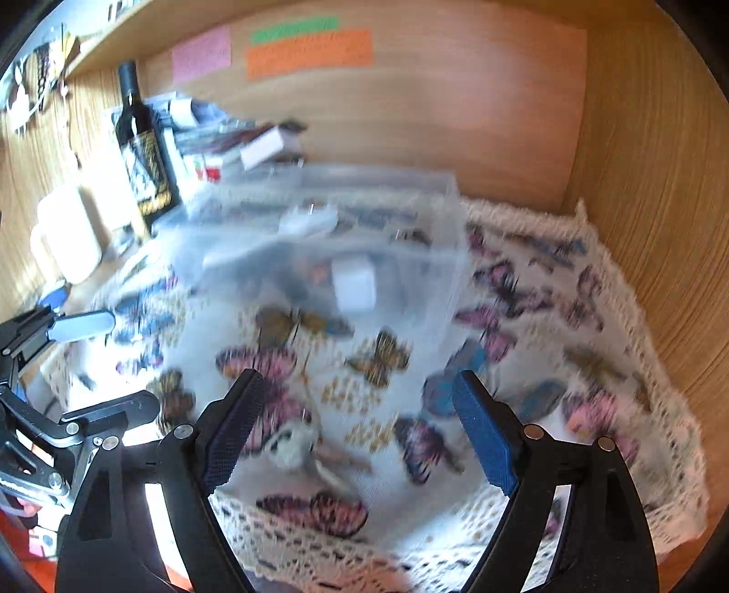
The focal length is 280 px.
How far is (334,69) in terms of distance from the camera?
30.6 centimetres

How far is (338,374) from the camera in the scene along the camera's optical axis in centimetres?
18.1

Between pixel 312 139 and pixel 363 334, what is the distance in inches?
13.73

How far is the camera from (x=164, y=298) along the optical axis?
23.7cm

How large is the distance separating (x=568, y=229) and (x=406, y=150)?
26.1 cm

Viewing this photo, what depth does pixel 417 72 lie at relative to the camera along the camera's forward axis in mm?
287

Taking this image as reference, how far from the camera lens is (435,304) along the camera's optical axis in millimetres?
182

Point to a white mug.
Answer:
(69, 233)

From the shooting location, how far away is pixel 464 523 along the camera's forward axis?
0.313 feet

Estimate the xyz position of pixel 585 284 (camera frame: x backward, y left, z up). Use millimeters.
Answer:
(-243, -260, 21)

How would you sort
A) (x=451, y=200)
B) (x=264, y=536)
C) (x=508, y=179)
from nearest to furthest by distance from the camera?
1. (x=264, y=536)
2. (x=451, y=200)
3. (x=508, y=179)

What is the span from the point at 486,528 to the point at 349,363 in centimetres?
13.5

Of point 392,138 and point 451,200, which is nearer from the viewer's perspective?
point 451,200

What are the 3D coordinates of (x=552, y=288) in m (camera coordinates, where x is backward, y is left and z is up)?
(-0.237, -0.198, 0.014)

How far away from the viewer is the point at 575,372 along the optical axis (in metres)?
0.147

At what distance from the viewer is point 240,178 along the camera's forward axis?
0.325m

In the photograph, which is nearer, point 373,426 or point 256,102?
point 373,426

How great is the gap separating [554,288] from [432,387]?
7.05 inches
